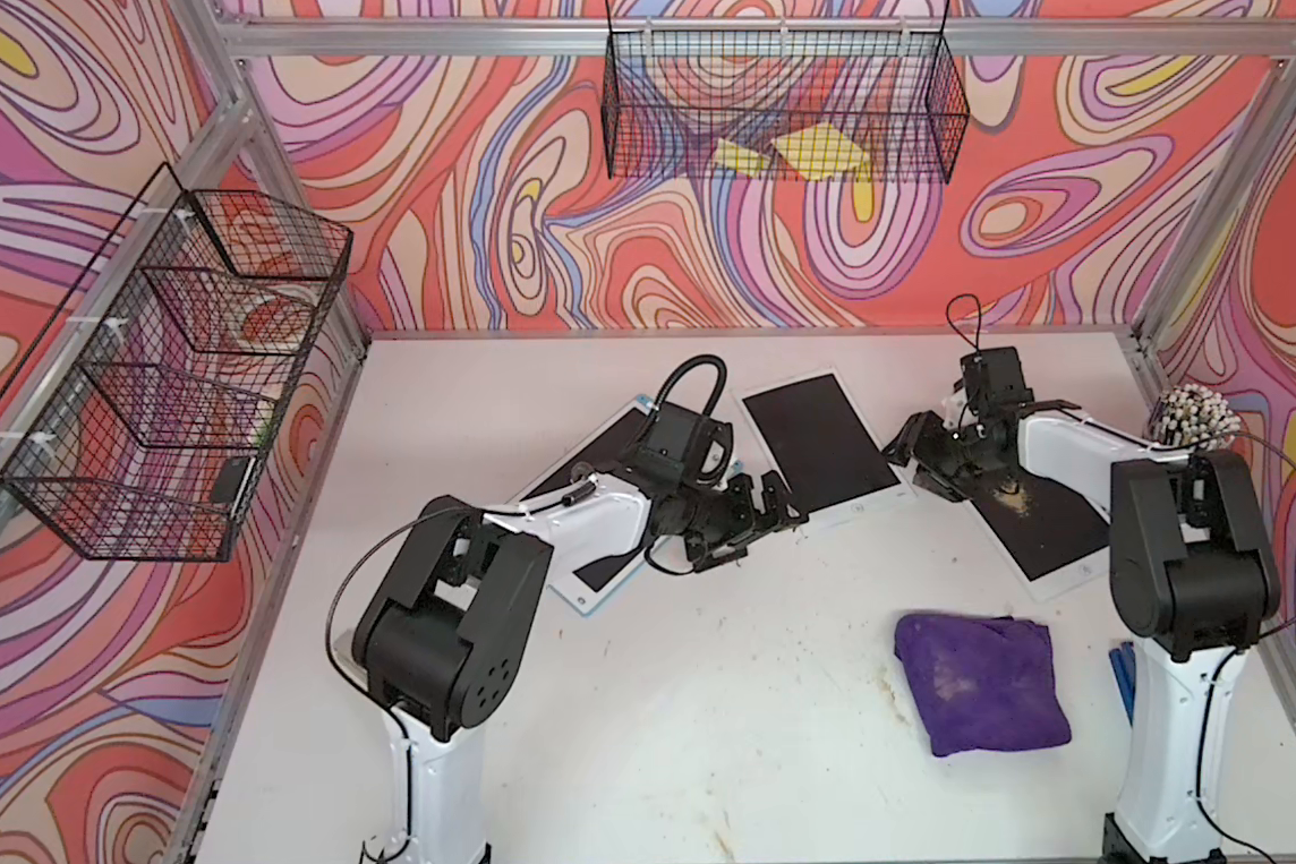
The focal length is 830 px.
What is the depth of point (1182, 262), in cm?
115.8
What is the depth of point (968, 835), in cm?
81.0
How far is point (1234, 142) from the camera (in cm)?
102.8
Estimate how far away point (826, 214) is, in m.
1.129
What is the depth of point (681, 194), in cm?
110.1
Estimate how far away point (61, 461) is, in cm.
66.6
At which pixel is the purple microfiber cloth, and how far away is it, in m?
(980, 682), 0.849 m
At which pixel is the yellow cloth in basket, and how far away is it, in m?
(818, 151), 0.925 m
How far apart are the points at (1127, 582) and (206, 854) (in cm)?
87.4
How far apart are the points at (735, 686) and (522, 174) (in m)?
0.685
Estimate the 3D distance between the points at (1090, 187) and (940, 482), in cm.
46.3
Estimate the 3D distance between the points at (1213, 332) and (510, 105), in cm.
96.7
